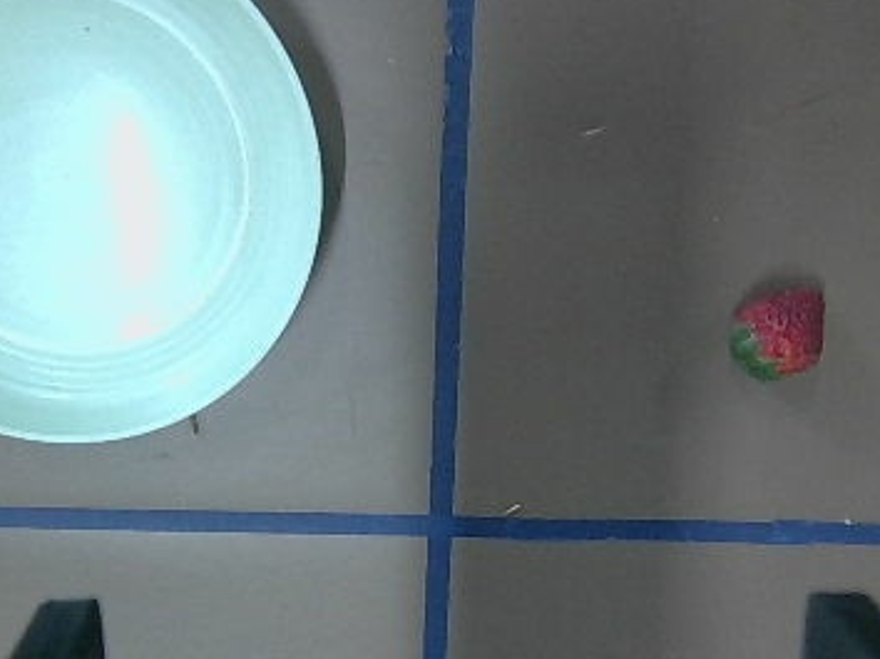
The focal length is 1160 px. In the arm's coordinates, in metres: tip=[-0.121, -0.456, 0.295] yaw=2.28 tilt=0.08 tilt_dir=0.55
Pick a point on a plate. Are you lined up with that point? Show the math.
Plate: pixel (53, 152)
Where the gripper would land: (424, 222)
Error right in the image ≈ -0.136 m
Error up in the image ≈ 0.030 m
Image right, in the arm's axes = (cos(yaw), sin(yaw)) = (cos(2.28), sin(2.28)) = (-0.651, 0.759)
Image up, in the arm's axes = (-sin(yaw), cos(yaw)) = (-0.759, -0.651)
Move = error right × image right + error up × image up = -0.136 × (-0.651, 0.759) + 0.030 × (-0.759, -0.651) = (0.066, -0.123) m
Target = tip + move = (-0.121, -0.456) + (0.066, -0.123) = (-0.055, -0.579) m
Distance to move = √(0.066² + (-0.123)²) = 0.140 m
Lined up (within 0.02 m)? 0.140 ≥ 0.02, so no
